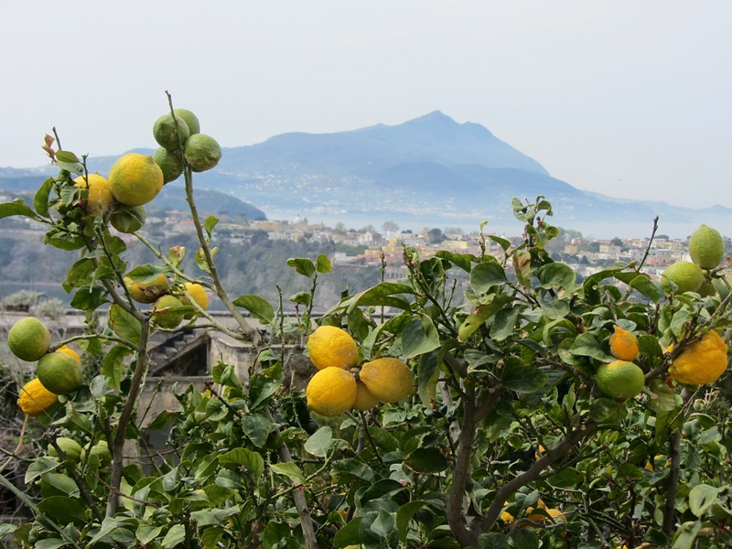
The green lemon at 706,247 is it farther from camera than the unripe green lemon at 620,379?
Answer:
Yep
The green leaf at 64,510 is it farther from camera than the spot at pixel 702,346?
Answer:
Yep
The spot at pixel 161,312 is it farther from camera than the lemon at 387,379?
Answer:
Yep
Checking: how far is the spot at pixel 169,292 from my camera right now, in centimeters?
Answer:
200.7 centimeters
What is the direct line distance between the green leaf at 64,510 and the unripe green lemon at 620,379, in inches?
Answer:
39.2 inches
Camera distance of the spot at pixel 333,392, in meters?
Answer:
1.596 meters
